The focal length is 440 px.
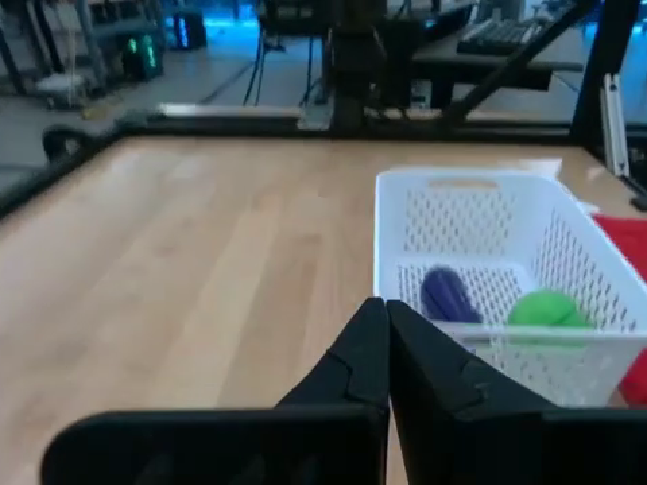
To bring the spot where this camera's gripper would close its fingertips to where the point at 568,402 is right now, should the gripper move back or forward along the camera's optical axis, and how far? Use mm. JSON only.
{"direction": "forward", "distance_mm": 125}

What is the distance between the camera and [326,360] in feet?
0.24

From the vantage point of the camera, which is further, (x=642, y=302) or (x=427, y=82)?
(x=427, y=82)

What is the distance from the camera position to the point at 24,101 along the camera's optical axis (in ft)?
13.35

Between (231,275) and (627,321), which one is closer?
(627,321)

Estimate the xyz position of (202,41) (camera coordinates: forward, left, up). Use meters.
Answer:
(4.687, 1.267, 2.125)

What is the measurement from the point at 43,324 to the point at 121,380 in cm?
9.9

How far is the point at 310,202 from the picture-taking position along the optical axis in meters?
0.51

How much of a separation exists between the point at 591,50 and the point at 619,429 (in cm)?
71.9

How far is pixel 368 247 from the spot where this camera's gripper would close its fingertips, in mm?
317

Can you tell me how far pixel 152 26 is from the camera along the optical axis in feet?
14.11

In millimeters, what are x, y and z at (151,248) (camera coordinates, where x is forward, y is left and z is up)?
(434, 166, -6)

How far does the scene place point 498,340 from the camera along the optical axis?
0.687 feet

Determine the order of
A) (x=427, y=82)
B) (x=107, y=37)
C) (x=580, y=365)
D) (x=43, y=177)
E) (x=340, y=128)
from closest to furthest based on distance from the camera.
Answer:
(x=580, y=365)
(x=43, y=177)
(x=340, y=128)
(x=427, y=82)
(x=107, y=37)

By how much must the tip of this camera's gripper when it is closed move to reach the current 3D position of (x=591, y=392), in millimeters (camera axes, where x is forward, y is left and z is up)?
(118, -129, -62)

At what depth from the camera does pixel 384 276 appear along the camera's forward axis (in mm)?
376

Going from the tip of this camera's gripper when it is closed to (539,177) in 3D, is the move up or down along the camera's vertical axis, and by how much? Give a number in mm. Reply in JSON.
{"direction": "up", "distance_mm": 74}

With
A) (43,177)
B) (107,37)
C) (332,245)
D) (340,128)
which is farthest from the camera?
(107,37)

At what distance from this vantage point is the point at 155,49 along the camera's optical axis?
426.4cm

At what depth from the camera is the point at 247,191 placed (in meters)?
0.54

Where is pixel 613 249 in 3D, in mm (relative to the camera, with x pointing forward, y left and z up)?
(253, -177, -5)

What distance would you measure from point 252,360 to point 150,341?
0.08 m

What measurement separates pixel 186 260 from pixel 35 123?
3920 millimetres

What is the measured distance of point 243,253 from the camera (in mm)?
422

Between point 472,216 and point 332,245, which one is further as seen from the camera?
point 332,245

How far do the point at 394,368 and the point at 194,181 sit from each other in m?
0.52

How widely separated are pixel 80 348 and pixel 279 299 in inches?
5.89
